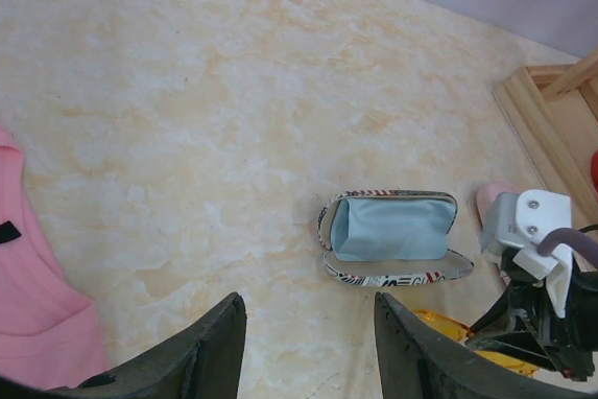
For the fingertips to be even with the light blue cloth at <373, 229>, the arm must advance 0.19 m.
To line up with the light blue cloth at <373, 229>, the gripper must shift right.
